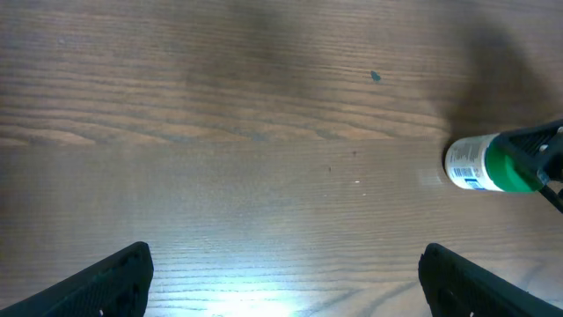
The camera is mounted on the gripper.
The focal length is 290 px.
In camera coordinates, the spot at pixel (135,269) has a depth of 8.7 centimetres.
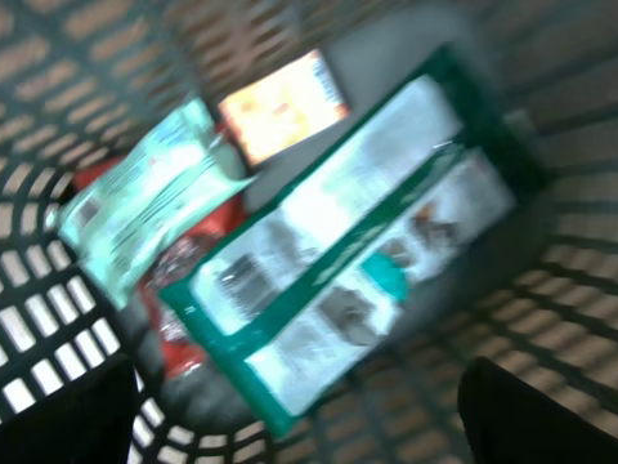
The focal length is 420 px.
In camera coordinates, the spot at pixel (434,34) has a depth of 32.0 centimetres.
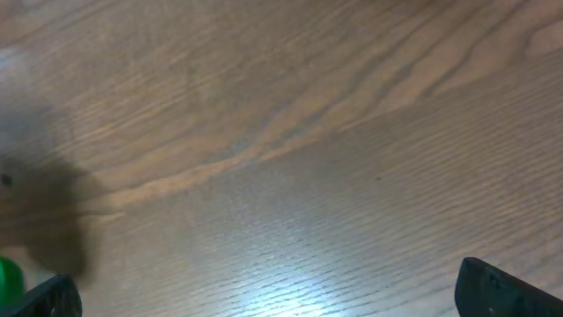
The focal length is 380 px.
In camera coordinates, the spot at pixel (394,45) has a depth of 30.4 centimetres.
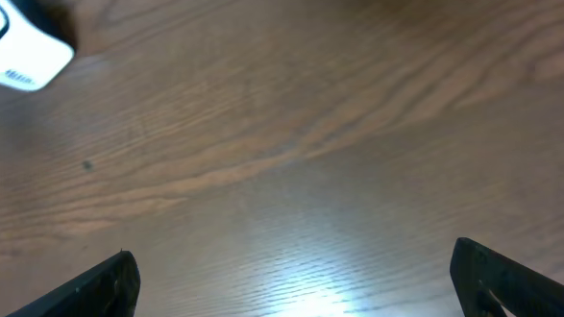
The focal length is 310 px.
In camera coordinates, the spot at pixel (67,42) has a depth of 39.8 centimetres.
